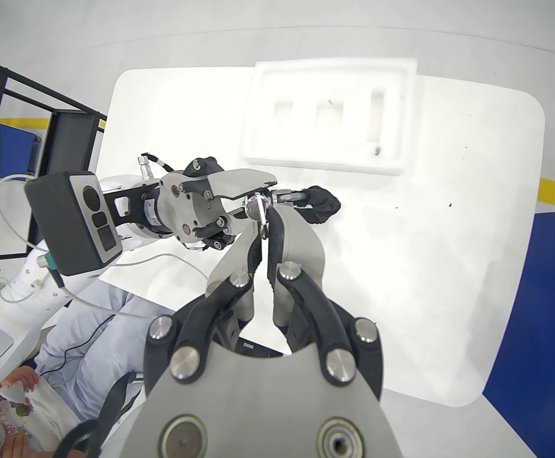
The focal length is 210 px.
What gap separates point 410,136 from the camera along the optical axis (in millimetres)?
350

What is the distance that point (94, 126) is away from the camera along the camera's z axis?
0.827 metres

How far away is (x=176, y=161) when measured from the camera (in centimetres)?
51.1

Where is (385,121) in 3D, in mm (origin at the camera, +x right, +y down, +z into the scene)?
(205, -179, 363)

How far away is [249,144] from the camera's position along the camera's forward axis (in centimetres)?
41.9

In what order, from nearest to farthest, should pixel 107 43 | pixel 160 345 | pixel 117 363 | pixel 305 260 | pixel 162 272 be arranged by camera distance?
1. pixel 160 345
2. pixel 305 260
3. pixel 162 272
4. pixel 117 363
5. pixel 107 43

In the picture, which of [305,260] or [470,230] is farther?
[470,230]

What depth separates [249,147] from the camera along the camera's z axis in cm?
41.8

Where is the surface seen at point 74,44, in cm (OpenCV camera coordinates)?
(-159.1, -142.6, 148.1)

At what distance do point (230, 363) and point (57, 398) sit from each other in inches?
36.82

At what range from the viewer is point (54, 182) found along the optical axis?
0.423 feet

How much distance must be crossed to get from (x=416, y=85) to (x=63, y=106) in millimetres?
2267

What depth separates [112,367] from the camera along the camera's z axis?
0.595 m

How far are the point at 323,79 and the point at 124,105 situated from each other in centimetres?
53.8

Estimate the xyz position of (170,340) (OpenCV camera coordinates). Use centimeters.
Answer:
(-3.4, 3.9, 6.7)

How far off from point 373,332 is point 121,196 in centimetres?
25.2

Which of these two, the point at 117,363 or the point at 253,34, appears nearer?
the point at 117,363

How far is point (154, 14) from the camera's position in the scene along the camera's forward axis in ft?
4.264

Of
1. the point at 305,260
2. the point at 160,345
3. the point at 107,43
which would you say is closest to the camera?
the point at 160,345

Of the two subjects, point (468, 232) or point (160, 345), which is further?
point (468, 232)

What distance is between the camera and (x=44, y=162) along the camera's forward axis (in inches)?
35.30

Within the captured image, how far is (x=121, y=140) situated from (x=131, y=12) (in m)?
1.631

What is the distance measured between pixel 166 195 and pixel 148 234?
7.1 cm
